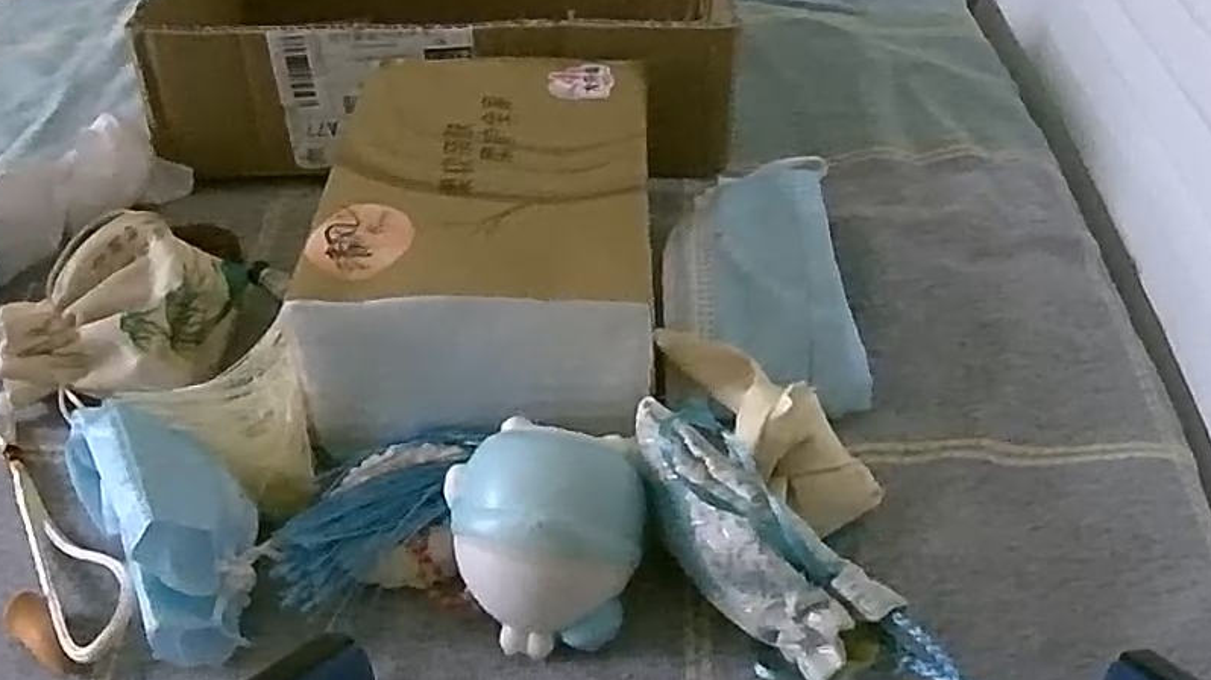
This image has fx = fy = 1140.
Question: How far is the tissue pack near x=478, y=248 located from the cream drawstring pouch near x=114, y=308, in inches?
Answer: 4.9 in.

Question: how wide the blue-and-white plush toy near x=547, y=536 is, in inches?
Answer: 1.8 in.

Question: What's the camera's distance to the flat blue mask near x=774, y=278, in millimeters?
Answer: 334 mm.

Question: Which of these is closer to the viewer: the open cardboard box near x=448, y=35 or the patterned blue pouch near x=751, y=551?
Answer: The patterned blue pouch.

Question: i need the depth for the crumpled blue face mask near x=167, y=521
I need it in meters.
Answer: 0.237 m.

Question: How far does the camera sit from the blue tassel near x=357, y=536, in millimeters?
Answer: 268 mm.

